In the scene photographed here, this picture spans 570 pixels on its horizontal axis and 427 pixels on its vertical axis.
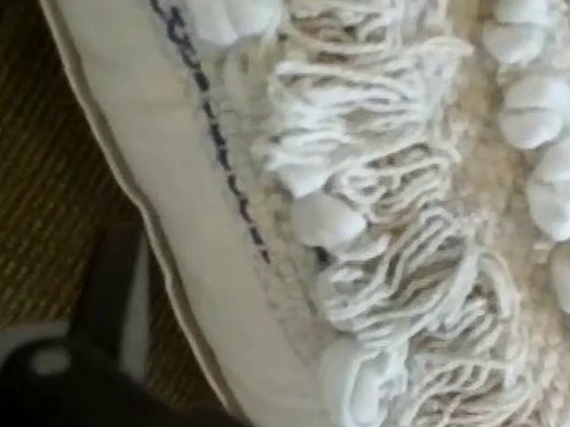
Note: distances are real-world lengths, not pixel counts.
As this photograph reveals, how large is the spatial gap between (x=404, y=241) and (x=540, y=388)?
0.163 ft

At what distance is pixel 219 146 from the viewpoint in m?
0.206

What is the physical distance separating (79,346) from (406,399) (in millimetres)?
115

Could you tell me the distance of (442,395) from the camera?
0.732ft

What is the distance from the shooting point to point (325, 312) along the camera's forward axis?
208mm

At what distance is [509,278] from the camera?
217 millimetres

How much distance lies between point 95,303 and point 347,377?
0.303 feet

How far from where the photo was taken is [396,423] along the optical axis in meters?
0.220

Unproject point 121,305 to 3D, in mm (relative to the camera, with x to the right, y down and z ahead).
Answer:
(-21, 12, 129)

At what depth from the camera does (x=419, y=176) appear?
207mm

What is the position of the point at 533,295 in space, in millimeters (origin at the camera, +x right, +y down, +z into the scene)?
(54, 18, 225)

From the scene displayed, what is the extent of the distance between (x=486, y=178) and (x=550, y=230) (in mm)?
17

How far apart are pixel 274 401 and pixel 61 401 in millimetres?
142

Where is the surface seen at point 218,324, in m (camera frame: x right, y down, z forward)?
(-0.016, 0.027, 0.244)

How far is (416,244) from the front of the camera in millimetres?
207

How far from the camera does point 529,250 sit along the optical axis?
22.0 cm

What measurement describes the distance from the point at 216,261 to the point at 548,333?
76mm

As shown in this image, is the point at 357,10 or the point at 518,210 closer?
the point at 357,10

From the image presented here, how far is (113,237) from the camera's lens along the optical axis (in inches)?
5.82
